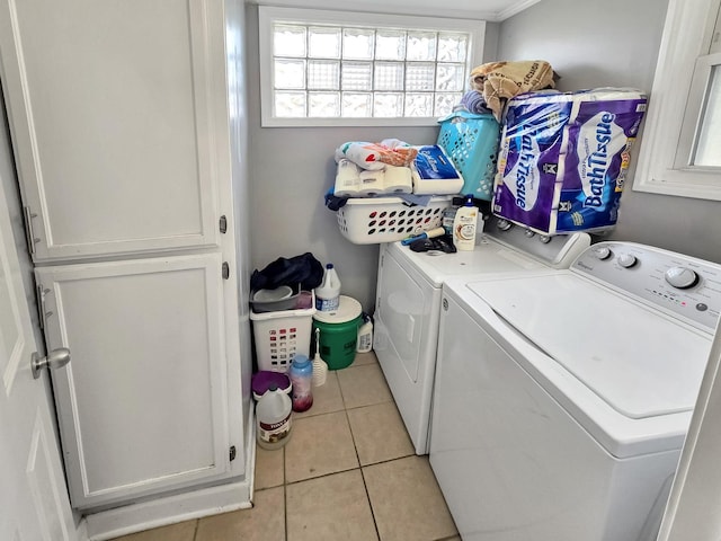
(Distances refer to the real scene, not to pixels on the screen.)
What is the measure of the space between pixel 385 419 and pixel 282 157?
155 cm

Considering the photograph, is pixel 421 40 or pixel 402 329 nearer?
pixel 402 329

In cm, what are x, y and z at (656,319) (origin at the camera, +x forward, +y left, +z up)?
(118, -87, -14)

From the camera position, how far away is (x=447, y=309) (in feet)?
4.89

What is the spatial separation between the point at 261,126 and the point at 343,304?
114 cm

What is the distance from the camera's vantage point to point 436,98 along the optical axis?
8.23 ft

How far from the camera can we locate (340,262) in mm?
2592

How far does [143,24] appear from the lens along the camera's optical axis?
1042 millimetres

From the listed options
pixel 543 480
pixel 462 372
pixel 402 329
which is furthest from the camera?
pixel 402 329

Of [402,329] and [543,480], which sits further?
[402,329]

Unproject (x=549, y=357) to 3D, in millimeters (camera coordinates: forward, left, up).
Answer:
(994, -467, -216)

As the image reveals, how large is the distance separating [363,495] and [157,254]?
1221 millimetres

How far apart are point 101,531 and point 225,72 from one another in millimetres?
1620

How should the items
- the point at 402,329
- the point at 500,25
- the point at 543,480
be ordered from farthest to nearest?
1. the point at 500,25
2. the point at 402,329
3. the point at 543,480

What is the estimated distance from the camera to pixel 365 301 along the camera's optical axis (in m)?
2.73

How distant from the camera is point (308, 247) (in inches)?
99.0

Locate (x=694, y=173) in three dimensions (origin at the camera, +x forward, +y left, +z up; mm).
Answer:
(1339, -1115, 325)

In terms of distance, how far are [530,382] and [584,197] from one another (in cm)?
92

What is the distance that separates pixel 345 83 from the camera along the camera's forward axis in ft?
7.75

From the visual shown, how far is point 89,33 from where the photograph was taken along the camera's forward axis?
1.01 metres

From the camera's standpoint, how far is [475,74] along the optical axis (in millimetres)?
1993

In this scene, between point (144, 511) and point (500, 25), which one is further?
point (500, 25)

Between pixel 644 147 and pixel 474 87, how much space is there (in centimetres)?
88
